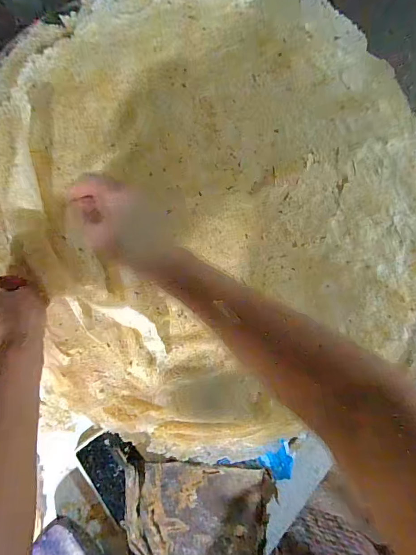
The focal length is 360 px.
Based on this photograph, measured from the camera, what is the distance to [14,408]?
0.30 metres

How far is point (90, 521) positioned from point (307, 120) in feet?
2.08

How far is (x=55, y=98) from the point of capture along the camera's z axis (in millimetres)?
482

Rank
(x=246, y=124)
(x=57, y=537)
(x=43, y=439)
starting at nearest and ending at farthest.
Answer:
1. (x=57, y=537)
2. (x=43, y=439)
3. (x=246, y=124)

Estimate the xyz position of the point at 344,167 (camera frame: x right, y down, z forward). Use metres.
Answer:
(0.198, -0.160, 0.531)

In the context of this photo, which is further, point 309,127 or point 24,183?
point 309,127

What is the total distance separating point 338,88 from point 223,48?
18.1cm

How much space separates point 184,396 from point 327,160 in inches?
15.24

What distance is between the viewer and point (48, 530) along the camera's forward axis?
0.43 m

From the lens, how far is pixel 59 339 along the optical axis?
0.44 m

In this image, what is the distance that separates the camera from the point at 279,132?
0.53m

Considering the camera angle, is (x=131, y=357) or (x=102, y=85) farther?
(x=102, y=85)

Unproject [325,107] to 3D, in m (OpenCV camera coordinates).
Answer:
(0.173, -0.253, 0.542)

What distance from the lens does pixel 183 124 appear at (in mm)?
514

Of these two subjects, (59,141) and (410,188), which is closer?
(59,141)

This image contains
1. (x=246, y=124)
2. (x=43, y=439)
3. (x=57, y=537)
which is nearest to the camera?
(x=57, y=537)

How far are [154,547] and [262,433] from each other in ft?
0.69

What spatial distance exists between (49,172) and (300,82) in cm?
38.1

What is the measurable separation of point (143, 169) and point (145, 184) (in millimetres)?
22

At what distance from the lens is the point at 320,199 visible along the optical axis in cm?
51.8

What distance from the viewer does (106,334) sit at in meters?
0.45

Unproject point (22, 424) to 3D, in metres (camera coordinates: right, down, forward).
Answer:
(-0.155, 0.122, 0.294)

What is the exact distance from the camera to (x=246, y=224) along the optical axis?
50.1 cm
